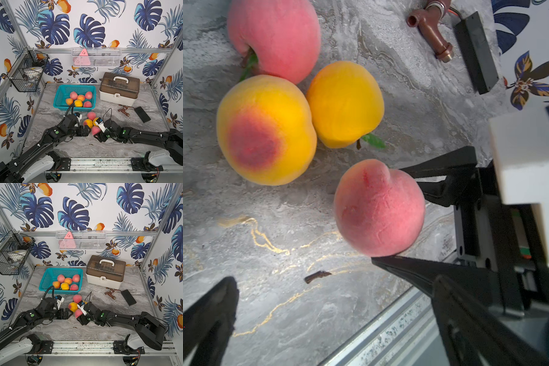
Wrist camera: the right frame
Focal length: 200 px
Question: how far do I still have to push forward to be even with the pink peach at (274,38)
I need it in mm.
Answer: 117

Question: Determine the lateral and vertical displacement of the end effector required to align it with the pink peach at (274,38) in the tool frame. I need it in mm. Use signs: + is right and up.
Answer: (-46, 103)

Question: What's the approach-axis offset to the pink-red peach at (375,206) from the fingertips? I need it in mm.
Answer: 61

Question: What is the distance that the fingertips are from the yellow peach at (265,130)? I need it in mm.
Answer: 100

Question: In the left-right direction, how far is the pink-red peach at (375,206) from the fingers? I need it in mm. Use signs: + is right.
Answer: 29

